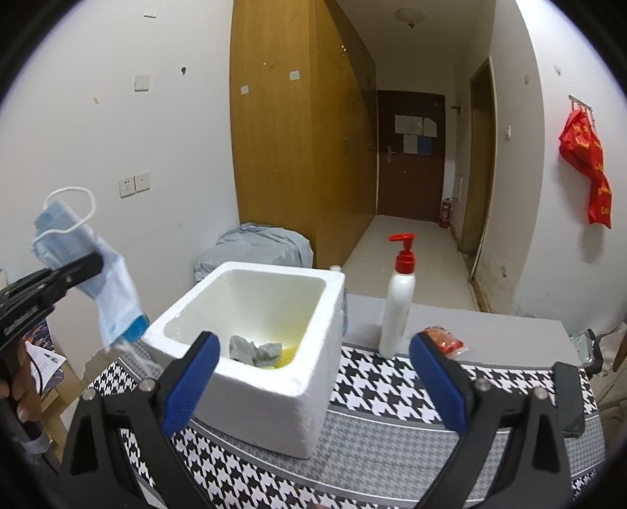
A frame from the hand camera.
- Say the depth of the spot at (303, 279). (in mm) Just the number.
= 292
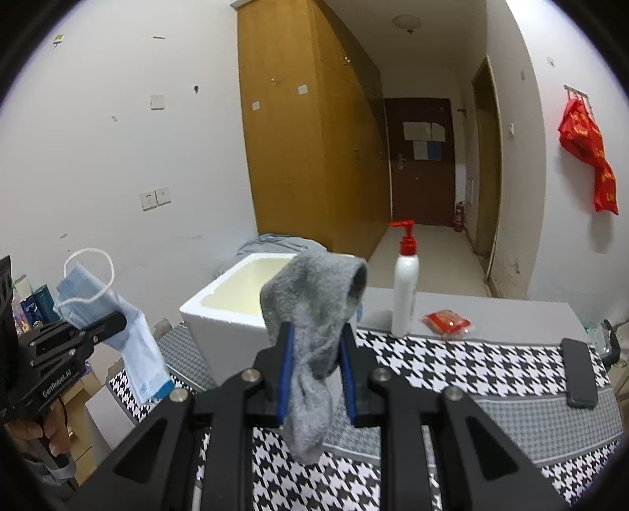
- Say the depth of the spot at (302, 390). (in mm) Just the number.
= 94
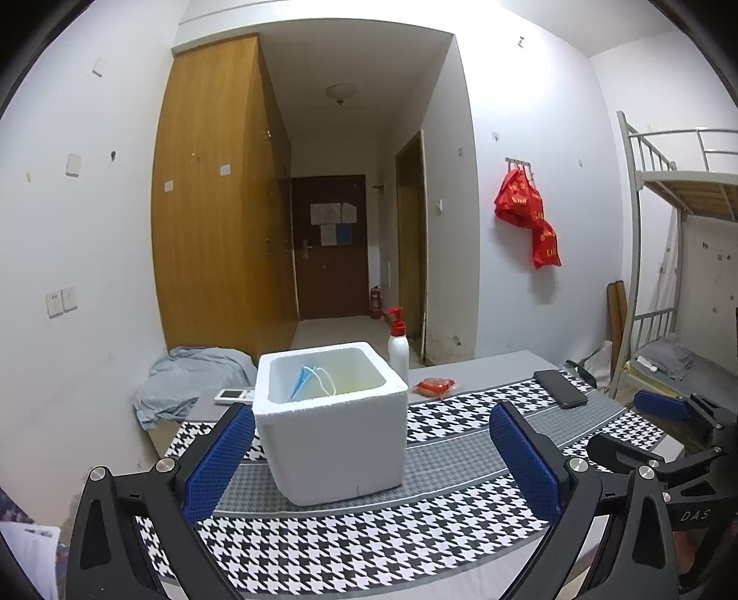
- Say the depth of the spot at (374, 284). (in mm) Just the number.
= 4159
